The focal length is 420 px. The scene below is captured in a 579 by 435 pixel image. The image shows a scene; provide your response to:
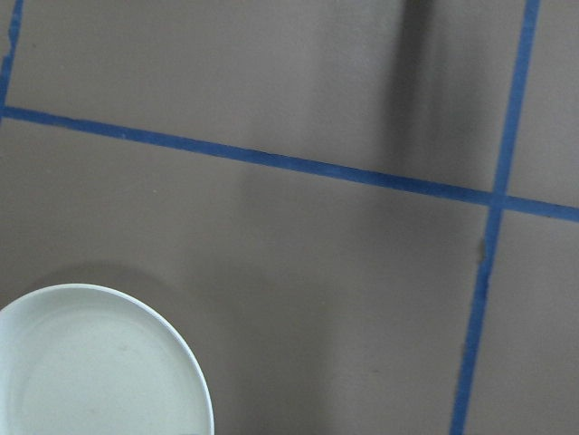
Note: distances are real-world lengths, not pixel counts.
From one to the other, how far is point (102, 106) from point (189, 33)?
91 mm

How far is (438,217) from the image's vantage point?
1.011 feet

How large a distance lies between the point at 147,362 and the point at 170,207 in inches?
4.74

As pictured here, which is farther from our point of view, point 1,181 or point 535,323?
point 1,181

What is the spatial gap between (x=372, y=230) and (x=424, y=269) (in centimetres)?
4.8

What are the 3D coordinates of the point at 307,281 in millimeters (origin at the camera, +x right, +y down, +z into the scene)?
(13, 49, 317)

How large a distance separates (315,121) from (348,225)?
8.3 centimetres

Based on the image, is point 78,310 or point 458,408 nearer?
point 458,408

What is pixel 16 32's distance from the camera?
344 millimetres

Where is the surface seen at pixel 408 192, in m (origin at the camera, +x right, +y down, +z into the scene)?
(0.087, -0.017, 0.311)

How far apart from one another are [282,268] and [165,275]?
94 millimetres

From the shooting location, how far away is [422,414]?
0.307 m

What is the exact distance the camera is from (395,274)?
1.019 feet

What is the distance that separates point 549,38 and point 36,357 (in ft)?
1.503

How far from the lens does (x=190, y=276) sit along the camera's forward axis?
0.327m

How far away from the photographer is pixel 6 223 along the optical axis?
1.123 ft

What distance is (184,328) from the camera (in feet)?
1.079

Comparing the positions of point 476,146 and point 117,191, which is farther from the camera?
point 117,191

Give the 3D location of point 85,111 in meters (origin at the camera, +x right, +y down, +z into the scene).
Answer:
(-0.165, -0.084, 0.337)

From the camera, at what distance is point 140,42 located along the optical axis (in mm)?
333

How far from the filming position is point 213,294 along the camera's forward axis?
12.81 inches
